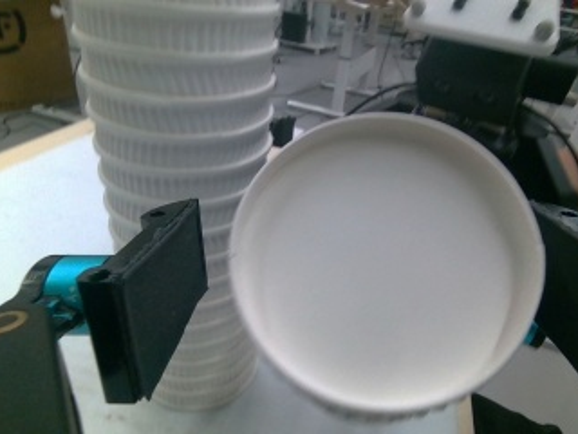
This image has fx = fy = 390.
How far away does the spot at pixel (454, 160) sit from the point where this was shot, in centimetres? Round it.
About 9 cm.
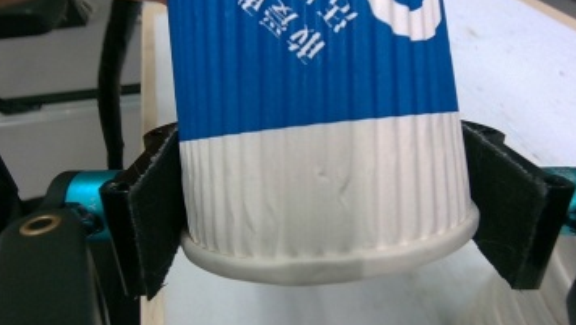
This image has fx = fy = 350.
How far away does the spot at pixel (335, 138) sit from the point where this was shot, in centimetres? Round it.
About 7 cm.
